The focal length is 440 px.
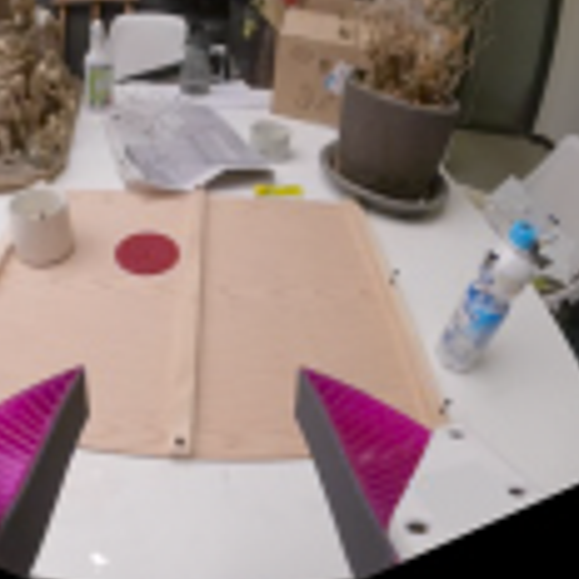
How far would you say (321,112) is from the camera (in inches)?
40.18

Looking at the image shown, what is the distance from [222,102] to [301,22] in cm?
30.6

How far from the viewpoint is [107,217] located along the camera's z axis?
627 mm

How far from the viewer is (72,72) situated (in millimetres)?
2256

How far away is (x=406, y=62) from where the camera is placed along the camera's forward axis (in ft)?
2.194

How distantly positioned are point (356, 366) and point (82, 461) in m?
0.316

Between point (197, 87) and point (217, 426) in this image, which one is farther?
point (197, 87)

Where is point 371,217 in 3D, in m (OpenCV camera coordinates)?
(0.149, -0.123, 0.760)

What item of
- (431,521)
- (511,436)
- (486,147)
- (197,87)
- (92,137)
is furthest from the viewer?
(486,147)

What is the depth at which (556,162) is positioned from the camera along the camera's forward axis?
133.9 cm

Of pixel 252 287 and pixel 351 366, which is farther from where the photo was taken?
pixel 252 287

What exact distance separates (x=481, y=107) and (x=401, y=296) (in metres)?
3.604

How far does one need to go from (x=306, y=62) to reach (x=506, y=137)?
3540 mm

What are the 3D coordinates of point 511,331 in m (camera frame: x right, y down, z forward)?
(0.342, 0.077, 0.599)

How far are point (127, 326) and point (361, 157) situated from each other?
49.3 centimetres

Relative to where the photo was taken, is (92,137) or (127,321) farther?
(92,137)

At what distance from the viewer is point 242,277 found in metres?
0.587

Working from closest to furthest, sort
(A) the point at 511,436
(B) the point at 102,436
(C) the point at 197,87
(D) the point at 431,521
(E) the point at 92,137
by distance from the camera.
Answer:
(D) the point at 431,521 < (B) the point at 102,436 < (A) the point at 511,436 < (E) the point at 92,137 < (C) the point at 197,87

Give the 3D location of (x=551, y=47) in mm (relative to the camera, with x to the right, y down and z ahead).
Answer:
(2658, -2037, 3059)

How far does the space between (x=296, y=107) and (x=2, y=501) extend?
3.544 ft

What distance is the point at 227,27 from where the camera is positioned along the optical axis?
7.084ft

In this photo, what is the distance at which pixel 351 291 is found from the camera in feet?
1.979

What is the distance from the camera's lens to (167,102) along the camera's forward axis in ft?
3.203
